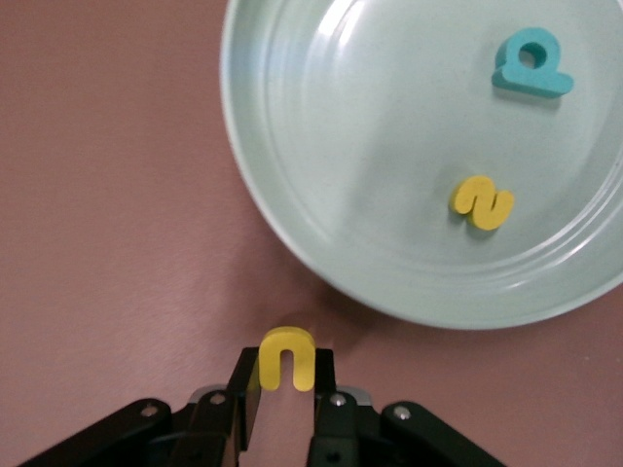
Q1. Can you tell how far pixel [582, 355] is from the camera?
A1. ~17.9 cm.

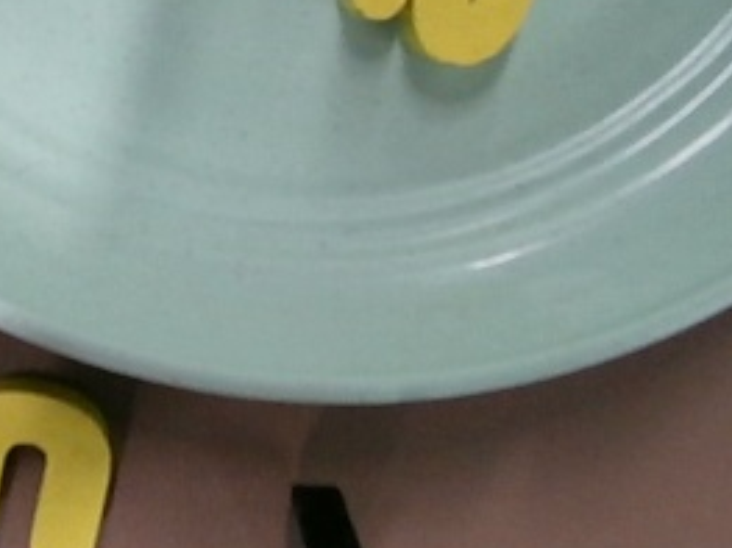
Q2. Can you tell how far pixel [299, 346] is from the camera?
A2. ~13.4 cm.

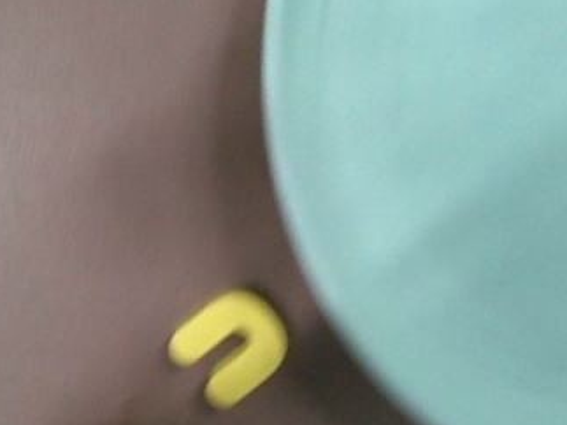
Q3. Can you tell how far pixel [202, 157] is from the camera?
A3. ~16.6 cm.

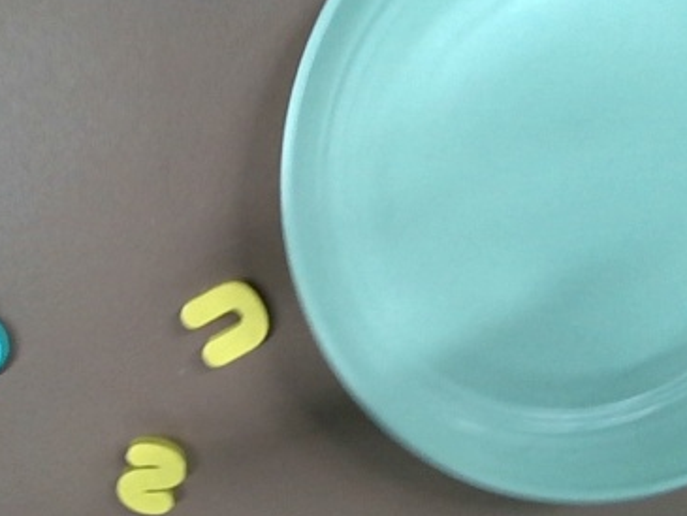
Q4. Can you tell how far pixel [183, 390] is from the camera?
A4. ~23.6 cm.

